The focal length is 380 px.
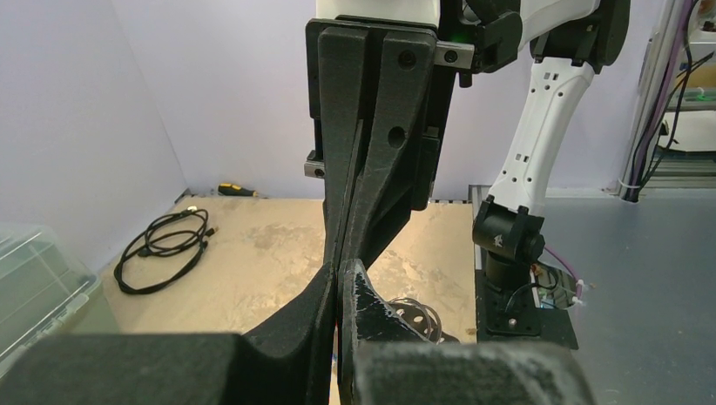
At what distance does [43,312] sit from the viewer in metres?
0.47

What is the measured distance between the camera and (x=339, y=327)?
4.46 inches

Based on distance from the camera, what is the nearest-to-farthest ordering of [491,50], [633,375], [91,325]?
1. [491,50]
2. [633,375]
3. [91,325]

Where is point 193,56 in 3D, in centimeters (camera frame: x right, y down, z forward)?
(-35.4, -31.6, 80.9)

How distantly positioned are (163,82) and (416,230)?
66.6 cm

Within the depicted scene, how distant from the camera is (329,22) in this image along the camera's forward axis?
0.546 ft

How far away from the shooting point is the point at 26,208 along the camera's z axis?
63.3 centimetres

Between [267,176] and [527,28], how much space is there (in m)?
0.72

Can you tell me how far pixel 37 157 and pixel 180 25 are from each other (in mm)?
367

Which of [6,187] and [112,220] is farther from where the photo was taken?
[112,220]

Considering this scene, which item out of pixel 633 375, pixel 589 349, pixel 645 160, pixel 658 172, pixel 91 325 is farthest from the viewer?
pixel 658 172

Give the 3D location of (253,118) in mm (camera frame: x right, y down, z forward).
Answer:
(-240, -193, 859)

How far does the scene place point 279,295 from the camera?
0.62m

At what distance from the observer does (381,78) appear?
0.16 meters

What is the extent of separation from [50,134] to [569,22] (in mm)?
830

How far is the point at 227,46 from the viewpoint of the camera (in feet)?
2.56

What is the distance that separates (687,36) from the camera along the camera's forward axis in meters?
0.58

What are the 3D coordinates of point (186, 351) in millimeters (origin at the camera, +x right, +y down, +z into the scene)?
(-15, 13, 33)

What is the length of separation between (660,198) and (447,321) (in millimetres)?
524

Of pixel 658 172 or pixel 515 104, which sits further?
pixel 658 172

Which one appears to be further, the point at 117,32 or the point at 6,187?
the point at 117,32

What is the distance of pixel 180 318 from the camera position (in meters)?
0.61

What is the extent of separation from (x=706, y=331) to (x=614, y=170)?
0.36m
